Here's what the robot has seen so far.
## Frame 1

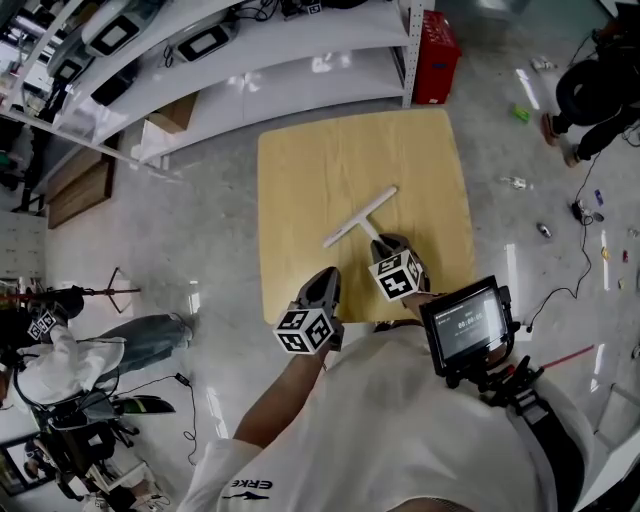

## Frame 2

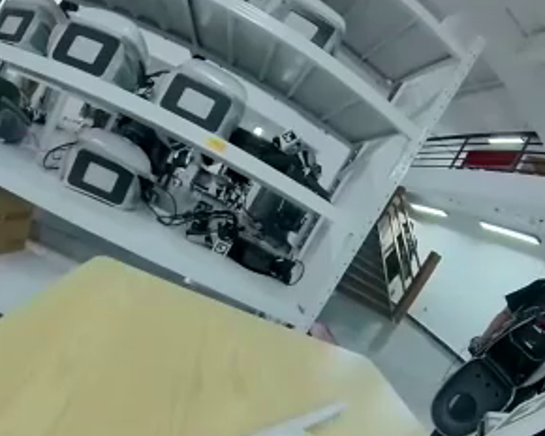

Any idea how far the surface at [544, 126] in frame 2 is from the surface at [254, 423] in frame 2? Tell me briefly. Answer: roughly 2.700m
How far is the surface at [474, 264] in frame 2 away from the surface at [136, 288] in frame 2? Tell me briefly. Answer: I'd say 5.061m.
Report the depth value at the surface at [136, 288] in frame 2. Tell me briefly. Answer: That's 0.419m.
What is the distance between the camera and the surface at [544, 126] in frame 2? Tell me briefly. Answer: The surface at [544, 126] in frame 2 sits about 1.663m away.
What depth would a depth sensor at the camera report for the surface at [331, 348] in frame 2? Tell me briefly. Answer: About 0.532m.
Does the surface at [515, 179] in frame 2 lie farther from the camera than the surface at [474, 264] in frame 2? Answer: no
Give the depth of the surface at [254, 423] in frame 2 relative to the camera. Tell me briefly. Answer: I'd estimate 0.236m.
